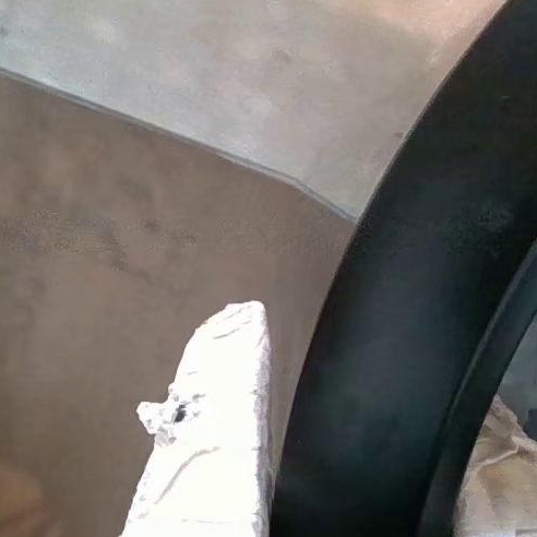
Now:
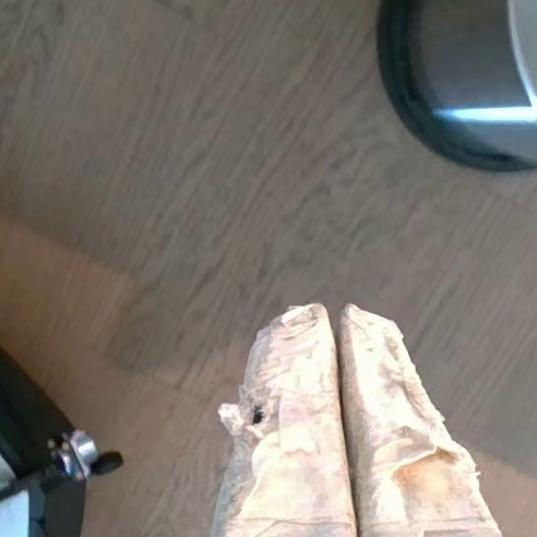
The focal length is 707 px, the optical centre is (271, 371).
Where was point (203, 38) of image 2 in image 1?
[160, 294]
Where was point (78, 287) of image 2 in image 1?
[69, 522]
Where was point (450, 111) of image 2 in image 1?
hidden
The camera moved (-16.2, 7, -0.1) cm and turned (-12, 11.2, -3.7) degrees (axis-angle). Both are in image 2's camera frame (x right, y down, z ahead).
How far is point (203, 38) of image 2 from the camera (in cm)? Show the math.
Same point in image 1: (160, 294)
Lens distortion: small
Corrected for the turn = (160, 294) rotated by (12, -11.2, 3.7) degrees = (13, 117)
Shift in x = 13 - 203 = -190 px
Pixels from centre = 13 - 271 = -258 px
Depth = (focal length * move right - pixels from centre * move ahead) / shift = (707 * (-16.2) - (-258) * (-0.1)) / (-190) = (-11453.4 - 25.8) / (-190) = -11479.2 / (-190) = 60.4 cm
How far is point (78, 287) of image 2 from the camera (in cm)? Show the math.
Same point in image 1: (69, 522)
Lens distortion: small
Corrected for the turn = (69, 522) rotated by (12, -11.2, 3.7) degrees = (-91, 359)
Shift in x = -91 - 78 = -169 px
Pixels from centre = -91 - 271 = -362 px
Depth = (focal length * move right - pixels from centre * move ahead) / shift = (707 * (-16.2) - (-362) * (-0.1)) / (-169) = (-11453.4 - 36.2) / (-169) = -11489.6 / (-169) = 68.0 cm
